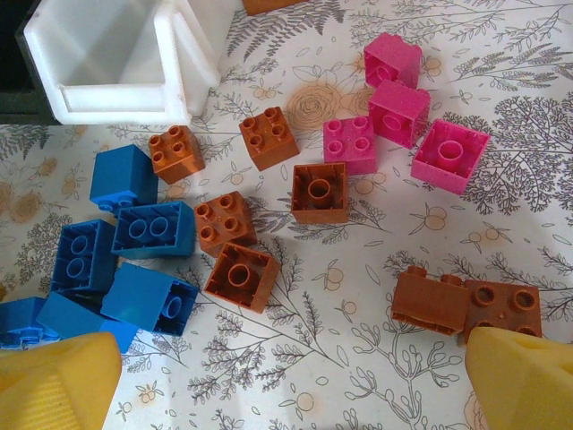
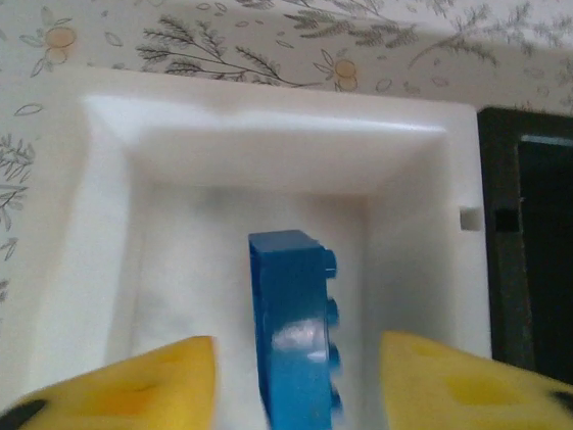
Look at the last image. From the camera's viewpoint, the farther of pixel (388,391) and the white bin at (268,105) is the white bin at (268,105).
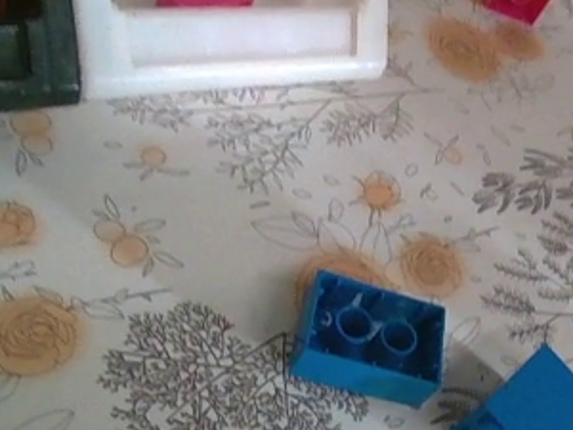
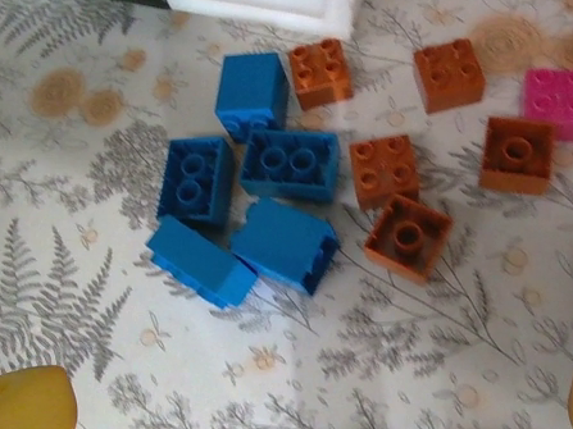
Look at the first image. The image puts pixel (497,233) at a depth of nineteen centimetres.
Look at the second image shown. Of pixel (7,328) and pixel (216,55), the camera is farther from pixel (216,55).
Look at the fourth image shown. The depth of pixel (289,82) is thirty centimetres.
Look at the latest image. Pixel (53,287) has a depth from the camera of twenty-nine centimetres.
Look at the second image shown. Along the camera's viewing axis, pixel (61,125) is ten centimetres out.
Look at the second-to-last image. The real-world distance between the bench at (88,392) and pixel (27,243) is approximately six centimetres.
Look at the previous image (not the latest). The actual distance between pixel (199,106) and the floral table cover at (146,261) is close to eight centimetres.
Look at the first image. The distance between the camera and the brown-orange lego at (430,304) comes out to sixteen centimetres.
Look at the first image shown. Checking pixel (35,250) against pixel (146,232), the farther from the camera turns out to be pixel (35,250).
